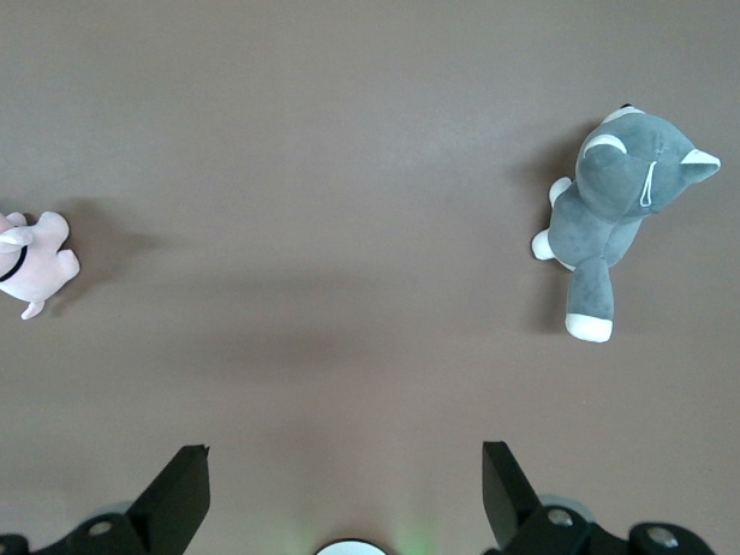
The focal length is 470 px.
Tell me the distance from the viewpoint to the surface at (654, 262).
The camera is 63.3 cm from the surface at (654, 262).
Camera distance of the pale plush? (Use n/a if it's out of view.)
Roughly 58.5 cm.
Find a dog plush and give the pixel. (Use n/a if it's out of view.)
(614, 213)
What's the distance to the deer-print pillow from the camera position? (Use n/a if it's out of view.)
n/a
